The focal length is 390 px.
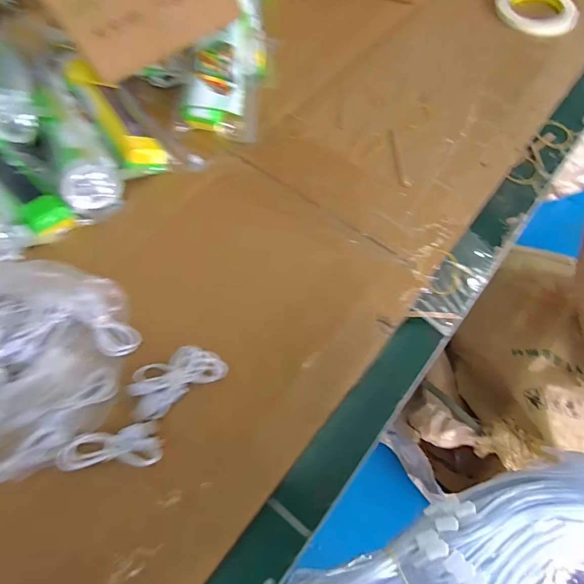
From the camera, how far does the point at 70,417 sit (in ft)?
1.06

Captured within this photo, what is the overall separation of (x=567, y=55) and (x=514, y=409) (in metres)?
0.67

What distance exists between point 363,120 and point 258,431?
38.1cm

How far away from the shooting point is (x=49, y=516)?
0.30m

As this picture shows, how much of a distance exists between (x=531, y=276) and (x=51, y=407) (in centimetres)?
105.5

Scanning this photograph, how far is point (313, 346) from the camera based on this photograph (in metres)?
0.37

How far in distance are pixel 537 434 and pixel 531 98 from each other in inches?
25.26

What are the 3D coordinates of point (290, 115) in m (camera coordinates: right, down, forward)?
(-0.002, -0.218, 0.486)

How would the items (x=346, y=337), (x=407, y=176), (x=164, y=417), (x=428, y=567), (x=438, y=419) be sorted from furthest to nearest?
1. (x=438, y=419)
2. (x=407, y=176)
3. (x=346, y=337)
4. (x=164, y=417)
5. (x=428, y=567)

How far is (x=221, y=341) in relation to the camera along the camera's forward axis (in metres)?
0.38

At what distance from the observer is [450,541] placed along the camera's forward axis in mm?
206

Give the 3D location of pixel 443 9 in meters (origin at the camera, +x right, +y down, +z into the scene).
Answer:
(0.227, -0.424, 0.594)

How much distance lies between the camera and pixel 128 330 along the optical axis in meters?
0.36

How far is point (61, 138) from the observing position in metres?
0.40

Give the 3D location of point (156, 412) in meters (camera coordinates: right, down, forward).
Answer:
(-0.111, 0.099, 0.323)

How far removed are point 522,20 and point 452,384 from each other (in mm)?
736

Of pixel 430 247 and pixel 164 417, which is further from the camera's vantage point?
pixel 430 247

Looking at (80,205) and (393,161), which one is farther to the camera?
(393,161)

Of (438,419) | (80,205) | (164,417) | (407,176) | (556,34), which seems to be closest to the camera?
(164,417)

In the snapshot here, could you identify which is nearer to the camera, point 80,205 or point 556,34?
point 80,205

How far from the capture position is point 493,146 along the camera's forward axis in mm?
470

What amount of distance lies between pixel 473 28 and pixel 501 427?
2.368 ft

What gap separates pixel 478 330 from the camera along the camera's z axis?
98.4 centimetres
